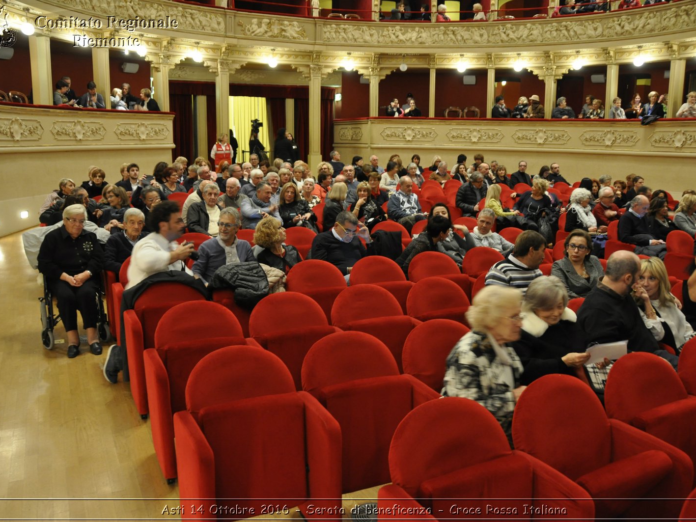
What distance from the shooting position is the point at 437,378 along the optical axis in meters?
3.04

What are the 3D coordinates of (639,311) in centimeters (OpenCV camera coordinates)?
(158, 27, 326)

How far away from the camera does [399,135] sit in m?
16.5

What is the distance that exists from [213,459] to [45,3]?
11.5 m

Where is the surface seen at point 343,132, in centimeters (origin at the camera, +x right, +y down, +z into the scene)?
(-14, -380, 1807)

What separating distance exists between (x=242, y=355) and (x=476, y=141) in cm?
1417

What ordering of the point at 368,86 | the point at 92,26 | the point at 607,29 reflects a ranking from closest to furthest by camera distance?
the point at 92,26
the point at 607,29
the point at 368,86

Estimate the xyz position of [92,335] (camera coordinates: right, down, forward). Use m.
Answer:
(-2.02, 0.59, 4.88)

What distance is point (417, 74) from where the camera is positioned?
1973 cm

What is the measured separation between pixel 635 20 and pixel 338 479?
15.2 m

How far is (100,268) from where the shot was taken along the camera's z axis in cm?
490

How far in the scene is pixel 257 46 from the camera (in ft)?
52.1

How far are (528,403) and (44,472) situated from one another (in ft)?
7.98

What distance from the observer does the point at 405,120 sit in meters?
16.3

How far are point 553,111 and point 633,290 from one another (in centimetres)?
1311

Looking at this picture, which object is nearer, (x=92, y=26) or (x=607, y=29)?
(x=92, y=26)

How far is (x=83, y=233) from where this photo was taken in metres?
4.89

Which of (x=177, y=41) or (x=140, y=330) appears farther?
(x=177, y=41)

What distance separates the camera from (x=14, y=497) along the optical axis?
2924 millimetres

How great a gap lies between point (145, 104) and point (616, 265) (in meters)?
12.7

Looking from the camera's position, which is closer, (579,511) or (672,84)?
(579,511)

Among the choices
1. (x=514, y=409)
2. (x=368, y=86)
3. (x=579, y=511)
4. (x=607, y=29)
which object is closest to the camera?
(x=579, y=511)

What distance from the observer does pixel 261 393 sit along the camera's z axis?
2687 mm
